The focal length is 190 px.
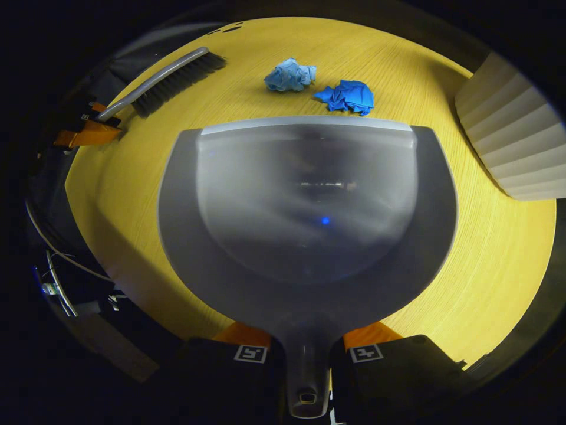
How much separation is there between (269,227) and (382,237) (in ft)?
0.293

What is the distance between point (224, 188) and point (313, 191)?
0.241 ft

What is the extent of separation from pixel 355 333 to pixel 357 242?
80 millimetres

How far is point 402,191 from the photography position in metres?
0.131

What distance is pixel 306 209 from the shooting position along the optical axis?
14.4cm

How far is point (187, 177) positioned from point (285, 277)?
4.82 inches

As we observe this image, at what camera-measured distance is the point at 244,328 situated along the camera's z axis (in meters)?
0.087

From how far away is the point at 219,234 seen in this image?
0.492ft

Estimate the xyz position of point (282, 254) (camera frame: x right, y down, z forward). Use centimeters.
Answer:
(-0.1, 3.7, 14.2)

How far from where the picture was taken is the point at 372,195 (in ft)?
0.447

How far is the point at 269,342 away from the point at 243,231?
3.79 inches

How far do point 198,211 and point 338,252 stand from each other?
120mm

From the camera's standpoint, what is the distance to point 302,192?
5.71 inches

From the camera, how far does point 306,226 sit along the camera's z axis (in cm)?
14.2

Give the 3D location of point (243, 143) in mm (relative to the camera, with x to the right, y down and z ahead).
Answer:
(-35, -65, 147)

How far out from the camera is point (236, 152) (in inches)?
5.89

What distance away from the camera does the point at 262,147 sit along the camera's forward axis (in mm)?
146

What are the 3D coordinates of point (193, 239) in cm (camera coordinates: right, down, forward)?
(-6.9, 2.2, 13.2)
